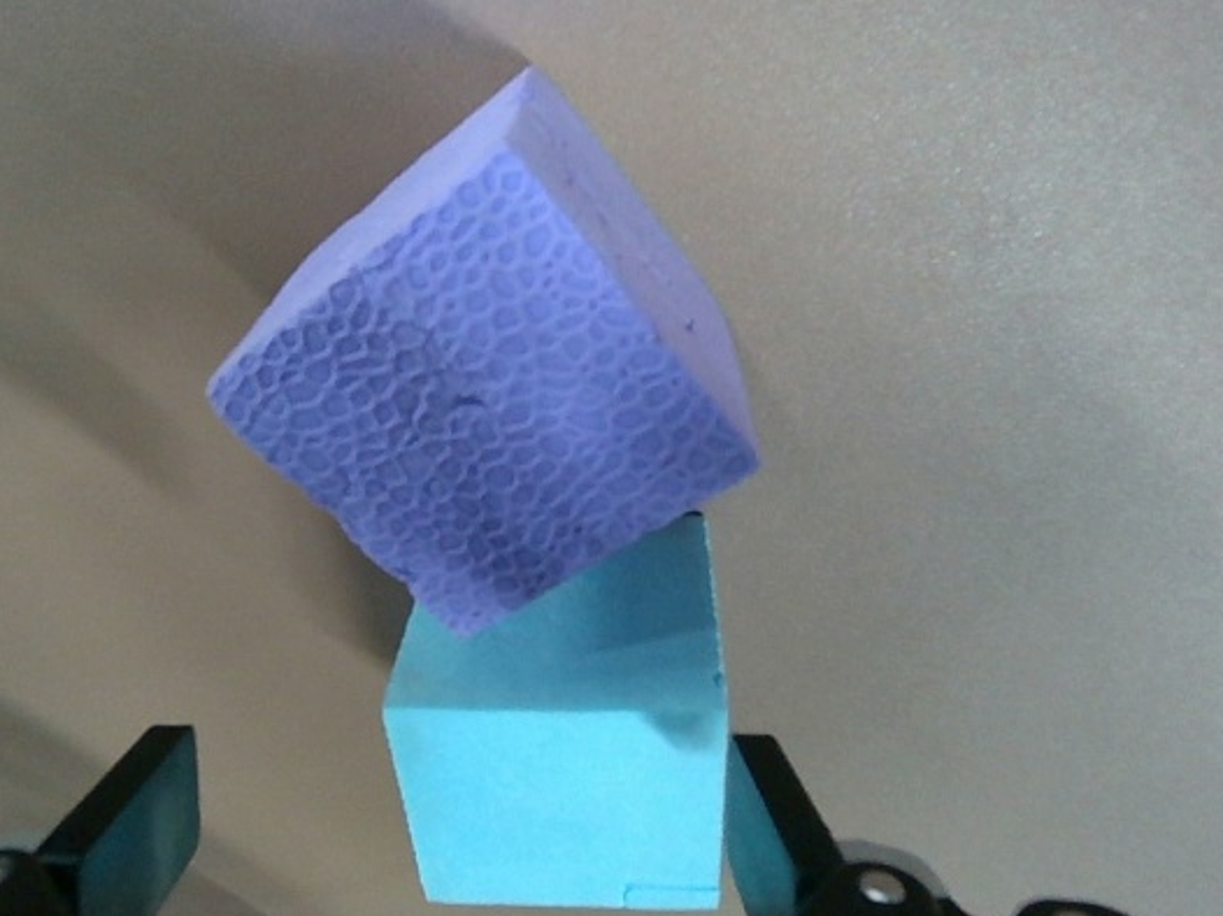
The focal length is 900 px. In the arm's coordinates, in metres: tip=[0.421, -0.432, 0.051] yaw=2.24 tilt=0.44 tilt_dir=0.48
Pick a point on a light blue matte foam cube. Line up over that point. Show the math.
Light blue matte foam cube: at (556, 740)
Spot straight below the gripper: (465, 773)
Offset right in the picture ~ 0.017 m
Offset up in the picture ~ 0.010 m
Picture right, in the arm's axes = (cos(yaw), sin(yaw)) = (cos(2.24), sin(2.24)) = (-0.620, 0.784)
Picture up, in the arm's axes = (-sin(yaw), cos(yaw)) = (-0.784, -0.620)
Move = offset right * picture right + offset up * picture up = 0.017 * (-0.620, 0.784) + 0.010 * (-0.784, -0.620) = (-0.018, 0.007) m
New position = tip + move = (0.421, -0.432) + (-0.018, 0.007) = (0.403, -0.425) m
Length of the move = sqrt((-0.018)**2 + 0.007**2) = 0.019 m
Lined up before the move (within 0.02 m)? 0.019 < 0.02, so yes
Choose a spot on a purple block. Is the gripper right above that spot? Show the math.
Purple block: at (491, 375)
Spot straight below the gripper: (465, 773)
Offset right in the picture ~ 0.008 m
Offset up in the picture ~ 0.083 m
Picture right, in the arm's axes = (cos(yaw), sin(yaw)) = (cos(2.24), sin(2.24)) = (-0.620, 0.784)
Picture up, in the arm's axes = (-sin(yaw), cos(yaw)) = (-0.784, -0.620)
Move = offset right * picture right + offset up * picture up = 0.008 * (-0.620, 0.784) + 0.083 * (-0.784, -0.620) = (-0.070, -0.045) m
New position = tip + move = (0.421, -0.432) + (-0.070, -0.045) = (0.351, -0.477) m
Length of the move = sqrt((-0.070)**2 + (-0.045)**2) = 0.083 m
Lined up (within 0.02 m)? 0.083 >= 0.02, so no
